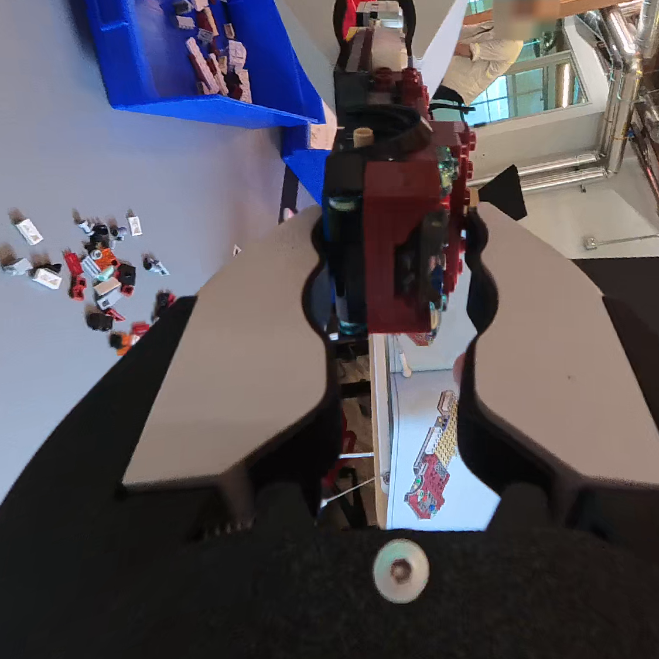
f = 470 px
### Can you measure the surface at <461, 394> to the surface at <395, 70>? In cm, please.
11.2

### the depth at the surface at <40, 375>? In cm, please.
35.3

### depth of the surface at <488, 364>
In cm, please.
7.8

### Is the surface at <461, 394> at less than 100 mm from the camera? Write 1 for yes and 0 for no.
1

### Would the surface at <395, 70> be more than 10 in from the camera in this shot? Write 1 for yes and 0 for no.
0

